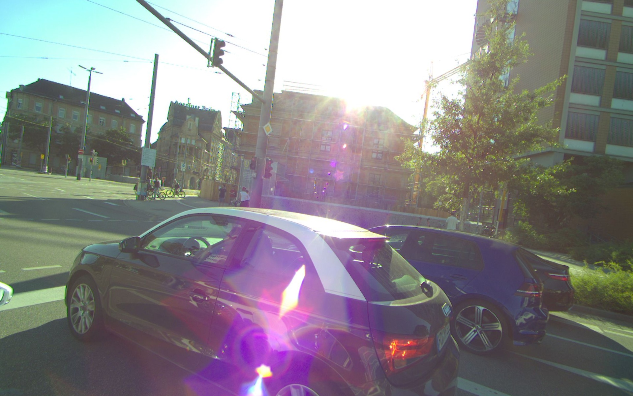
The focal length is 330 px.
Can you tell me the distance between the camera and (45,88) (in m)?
73.1

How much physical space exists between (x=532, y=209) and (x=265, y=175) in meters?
21.7

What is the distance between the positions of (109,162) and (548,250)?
271 ft

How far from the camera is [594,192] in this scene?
71.5 feet

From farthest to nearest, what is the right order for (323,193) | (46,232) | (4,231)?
(323,193), (46,232), (4,231)

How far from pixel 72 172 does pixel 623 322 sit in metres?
84.6

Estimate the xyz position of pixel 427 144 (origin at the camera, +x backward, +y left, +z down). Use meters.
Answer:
(-9.80, -3.29, -1.80)

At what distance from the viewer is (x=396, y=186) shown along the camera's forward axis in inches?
1502

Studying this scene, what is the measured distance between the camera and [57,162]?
7418 cm

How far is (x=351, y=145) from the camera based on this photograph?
119 feet

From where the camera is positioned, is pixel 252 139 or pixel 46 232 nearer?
pixel 46 232

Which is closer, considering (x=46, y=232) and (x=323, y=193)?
(x=46, y=232)

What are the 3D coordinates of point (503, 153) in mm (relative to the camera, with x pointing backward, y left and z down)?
(-8745, -4979, -1377)

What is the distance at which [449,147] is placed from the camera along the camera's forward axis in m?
9.15

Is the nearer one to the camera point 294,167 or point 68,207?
point 68,207

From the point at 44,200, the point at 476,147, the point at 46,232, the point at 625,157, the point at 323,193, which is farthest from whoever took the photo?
the point at 323,193

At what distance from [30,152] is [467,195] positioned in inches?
3583

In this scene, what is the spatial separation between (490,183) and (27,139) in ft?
278

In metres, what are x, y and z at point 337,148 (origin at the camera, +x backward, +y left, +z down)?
(-37.40, -2.19, -6.45)

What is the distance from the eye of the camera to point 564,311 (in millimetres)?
5866

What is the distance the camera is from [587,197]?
2152 cm

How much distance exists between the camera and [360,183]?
37.0m

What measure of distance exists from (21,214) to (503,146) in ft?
49.3
